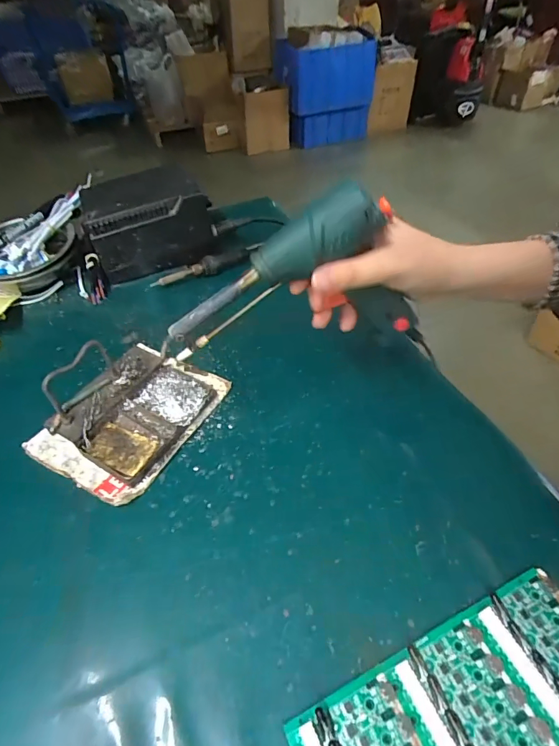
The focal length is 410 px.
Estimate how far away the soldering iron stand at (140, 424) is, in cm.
35.3
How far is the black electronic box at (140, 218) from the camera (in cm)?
52.5
